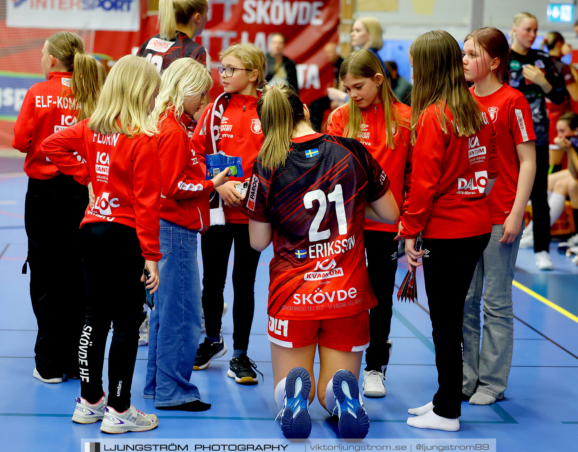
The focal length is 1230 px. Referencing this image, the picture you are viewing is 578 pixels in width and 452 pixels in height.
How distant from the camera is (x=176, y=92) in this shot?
5894mm

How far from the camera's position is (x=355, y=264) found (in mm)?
5512

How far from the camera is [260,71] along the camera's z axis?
271 inches

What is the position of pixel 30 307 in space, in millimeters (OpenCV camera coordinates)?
(-1914, 604, 9093)

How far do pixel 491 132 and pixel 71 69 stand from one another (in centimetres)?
233

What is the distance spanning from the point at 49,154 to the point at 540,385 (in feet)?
10.4

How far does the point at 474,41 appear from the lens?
6160mm

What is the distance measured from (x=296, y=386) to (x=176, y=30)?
3291mm

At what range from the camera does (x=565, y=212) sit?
14.7 metres

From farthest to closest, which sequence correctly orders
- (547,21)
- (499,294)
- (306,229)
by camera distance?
1. (547,21)
2. (499,294)
3. (306,229)

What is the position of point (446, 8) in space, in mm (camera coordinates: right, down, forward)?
(2847, -3944, 22217)

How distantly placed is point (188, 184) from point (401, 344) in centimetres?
300

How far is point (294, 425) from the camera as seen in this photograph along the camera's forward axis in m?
5.27

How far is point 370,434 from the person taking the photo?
18.6ft

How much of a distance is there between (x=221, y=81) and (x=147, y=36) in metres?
16.2

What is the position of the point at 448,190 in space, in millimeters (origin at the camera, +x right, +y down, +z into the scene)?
(725, -161, 5563)

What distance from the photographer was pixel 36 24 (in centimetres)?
2289

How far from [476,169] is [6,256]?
7.29m

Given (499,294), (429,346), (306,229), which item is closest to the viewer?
(306,229)

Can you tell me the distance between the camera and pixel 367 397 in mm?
6595

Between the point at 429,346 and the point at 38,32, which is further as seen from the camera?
the point at 38,32

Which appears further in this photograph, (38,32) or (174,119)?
(38,32)

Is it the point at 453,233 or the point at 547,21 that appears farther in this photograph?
the point at 547,21
